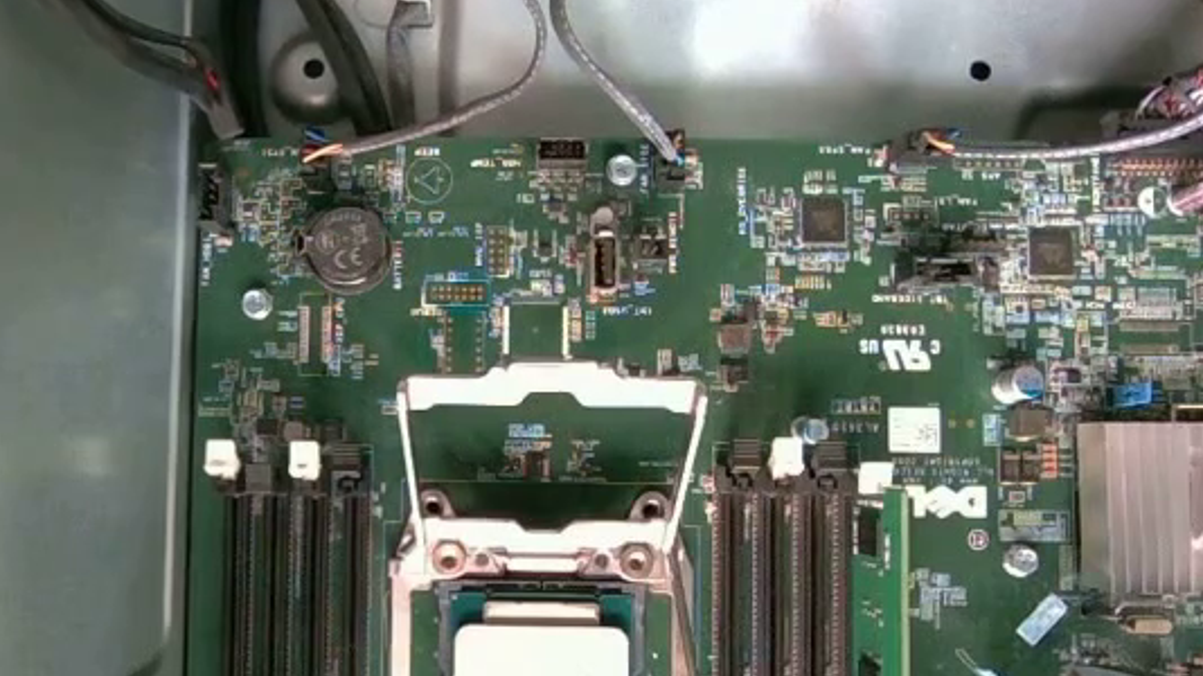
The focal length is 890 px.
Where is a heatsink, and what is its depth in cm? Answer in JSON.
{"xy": [1138, 505], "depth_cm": 21.0}
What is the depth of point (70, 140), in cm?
17.3
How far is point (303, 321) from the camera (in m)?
0.232
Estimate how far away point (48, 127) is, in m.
0.165
